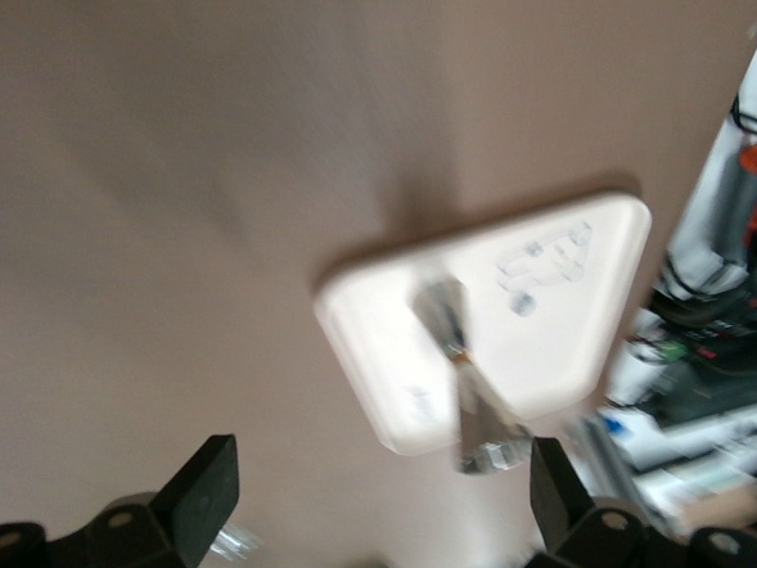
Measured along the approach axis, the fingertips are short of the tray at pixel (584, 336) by 0.29 m.
